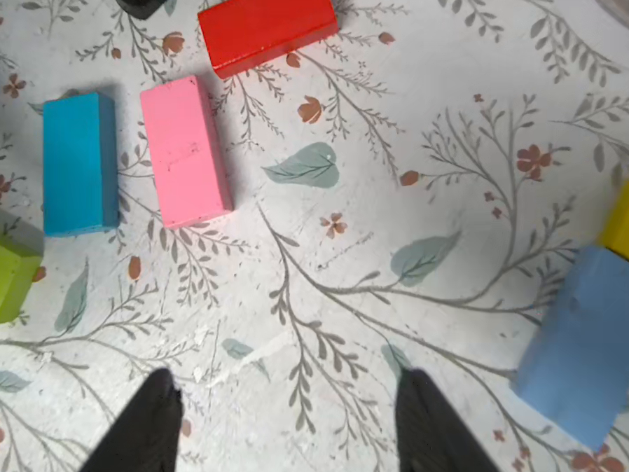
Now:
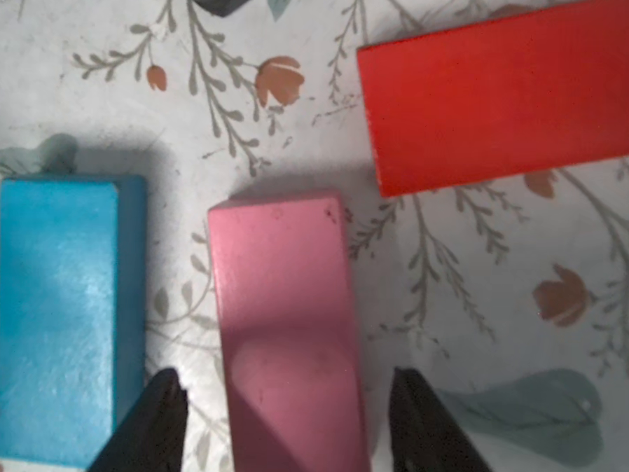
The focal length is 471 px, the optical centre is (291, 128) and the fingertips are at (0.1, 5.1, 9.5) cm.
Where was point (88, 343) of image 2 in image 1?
[89, 173]
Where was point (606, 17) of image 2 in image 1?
out of view
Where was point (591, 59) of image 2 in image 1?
out of view
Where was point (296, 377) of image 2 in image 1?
[184, 156]
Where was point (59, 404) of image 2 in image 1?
[76, 204]
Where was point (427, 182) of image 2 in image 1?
[231, 59]
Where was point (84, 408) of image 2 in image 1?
[89, 206]
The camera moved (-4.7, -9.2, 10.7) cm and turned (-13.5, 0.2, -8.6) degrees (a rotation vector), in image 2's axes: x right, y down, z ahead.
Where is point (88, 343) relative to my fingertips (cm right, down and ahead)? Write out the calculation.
In image 1: (89, 173)
Lens distortion: small
With the camera's turn undone = (89, 173) rotated by (13.5, -0.2, 8.6) degrees = (88, 30)
Shift in y = 30 - 343 = -313 px
Pixels from centre = 30 - 128 = -98 px
Depth = (focal length × move down - pixels from centre × move ahead) / shift = (471 × (-9.2) - (-98) × 10.7) / (-313) = (-4333.2 - (-1048.6)) / (-313) = -3284.6 / (-313) = 10.5 cm
Right of the camera ≈ -4.5 cm
Down from the camera ≈ 4.5 cm
Offset = (right, down, depth) - fingertips = (-4.5, 4.5, 10.5) - (0.1, 5.1, 9.5) = (-4.6, -0.6, 1.0) cm
Between the fingers? maybe
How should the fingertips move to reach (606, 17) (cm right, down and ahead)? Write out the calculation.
In image 1: out of view, so can't triangulate
Depth by eye ≈ 8.9 cm
Right of the camera ≈ 6.0 cm
Down from the camera ≈ -1.9 cm
Offset = (right, down, depth) - fingertips = (6.0, -1.9, 8.9) - (0.1, 5.1, 9.5) = (5.9, -7.0, -0.6) cm
Between the fingers? no
